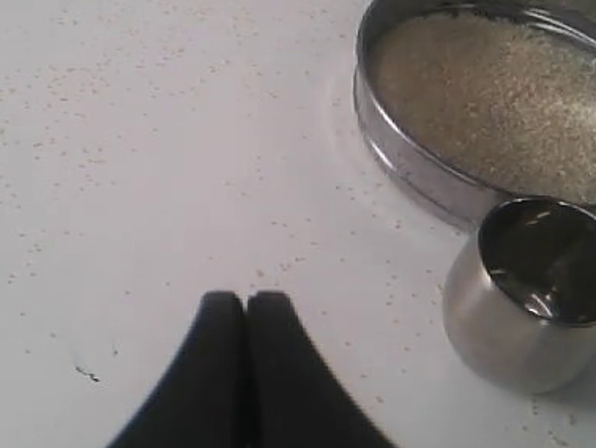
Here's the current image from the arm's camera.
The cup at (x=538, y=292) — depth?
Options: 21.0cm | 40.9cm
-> 40.9cm
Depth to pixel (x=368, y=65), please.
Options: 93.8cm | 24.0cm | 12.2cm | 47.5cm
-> 47.5cm
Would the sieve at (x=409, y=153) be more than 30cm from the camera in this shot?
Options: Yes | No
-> Yes
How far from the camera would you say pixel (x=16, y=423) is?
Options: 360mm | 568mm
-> 360mm
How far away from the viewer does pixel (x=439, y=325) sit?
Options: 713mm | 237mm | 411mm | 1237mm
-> 411mm
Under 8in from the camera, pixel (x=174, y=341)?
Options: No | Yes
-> No
